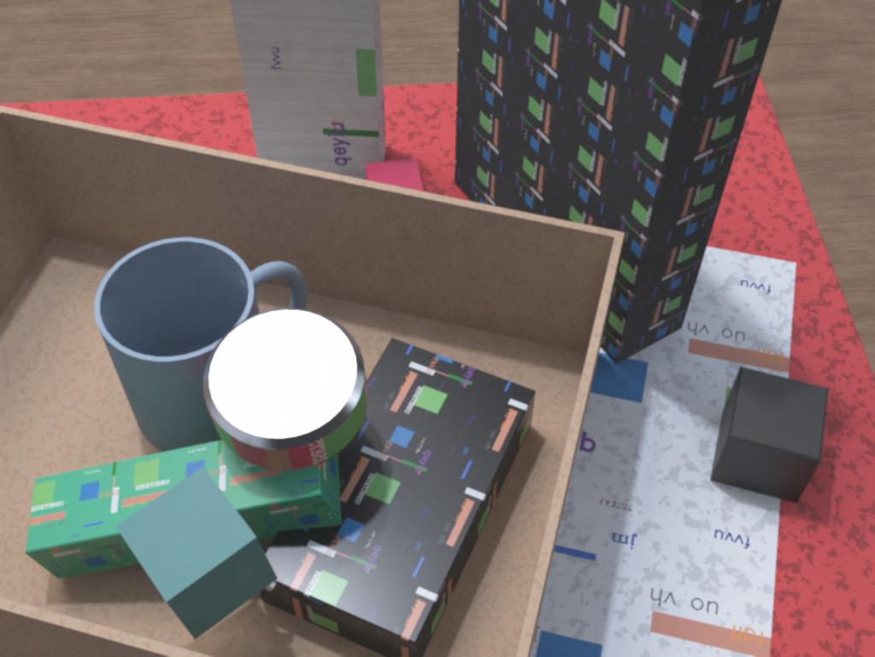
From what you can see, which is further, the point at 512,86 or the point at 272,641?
the point at 512,86

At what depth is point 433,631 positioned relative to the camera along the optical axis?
1.983 ft

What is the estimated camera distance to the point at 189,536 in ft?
1.69

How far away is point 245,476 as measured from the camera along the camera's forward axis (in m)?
0.59

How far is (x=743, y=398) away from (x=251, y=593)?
304 mm

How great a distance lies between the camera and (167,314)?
0.69 metres

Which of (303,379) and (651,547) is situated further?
(651,547)

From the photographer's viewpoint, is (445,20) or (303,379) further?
(445,20)

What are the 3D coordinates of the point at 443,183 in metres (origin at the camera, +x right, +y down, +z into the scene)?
(0.004, -0.109, 0.820)

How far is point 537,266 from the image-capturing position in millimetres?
666

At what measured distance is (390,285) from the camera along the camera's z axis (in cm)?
72.0

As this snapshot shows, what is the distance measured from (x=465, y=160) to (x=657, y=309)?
185 millimetres

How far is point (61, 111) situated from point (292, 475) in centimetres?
43.7

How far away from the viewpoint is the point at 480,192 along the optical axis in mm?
786

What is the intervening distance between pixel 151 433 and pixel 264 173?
0.564 ft

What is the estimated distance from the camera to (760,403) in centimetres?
64.0

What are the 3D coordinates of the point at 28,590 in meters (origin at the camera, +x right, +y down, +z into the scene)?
(-0.232, 0.149, 0.621)
